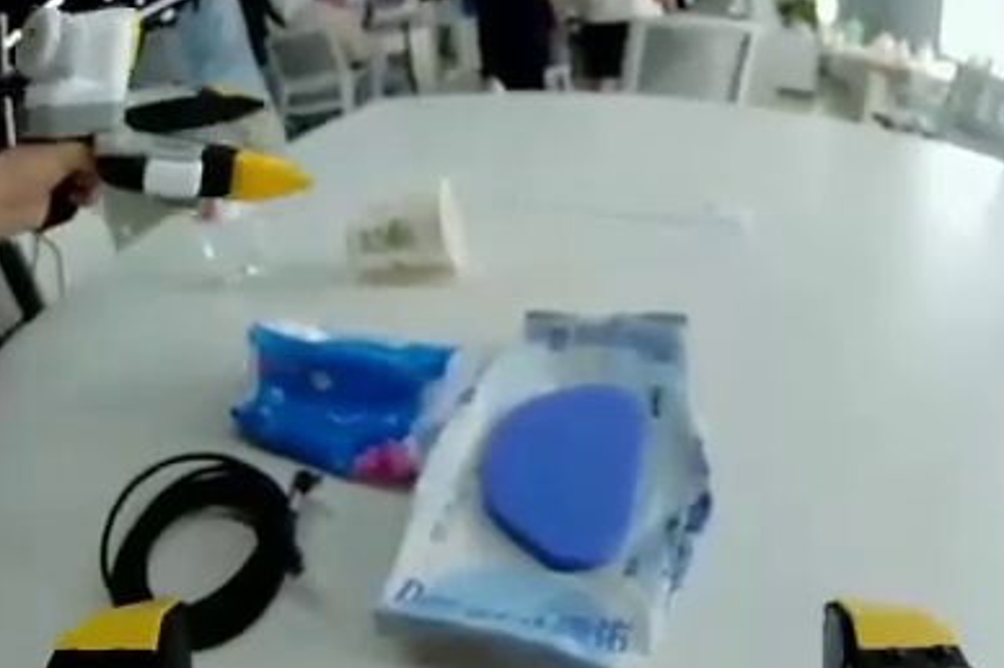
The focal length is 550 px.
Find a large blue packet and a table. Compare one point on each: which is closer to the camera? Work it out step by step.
Large blue packet: at (503, 607), depth ~ 19.3 cm
Table: at (956, 353), depth ~ 29.6 cm
Compare the depths: 19.3 < 29.6
Closer: large blue packet
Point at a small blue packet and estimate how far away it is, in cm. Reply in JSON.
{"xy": [340, 397], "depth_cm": 29.4}
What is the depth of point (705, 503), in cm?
22.8
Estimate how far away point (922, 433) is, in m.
0.247
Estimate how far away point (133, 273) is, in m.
0.524
